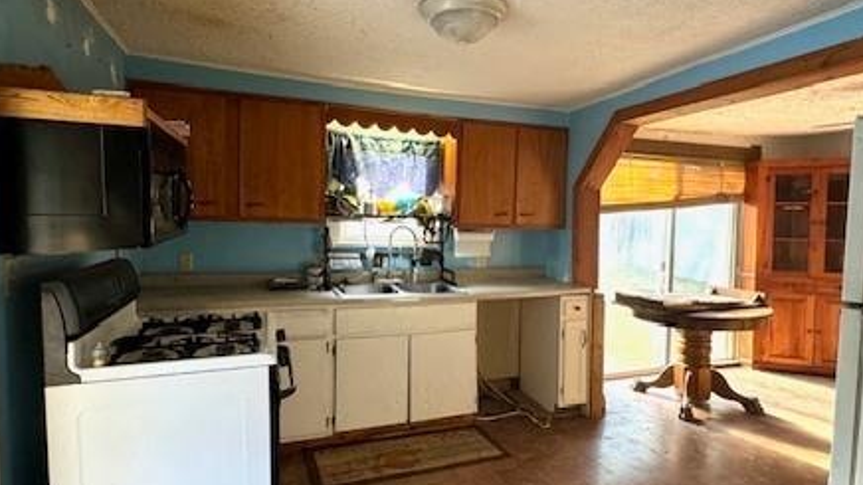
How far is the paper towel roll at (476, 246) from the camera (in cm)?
385.2
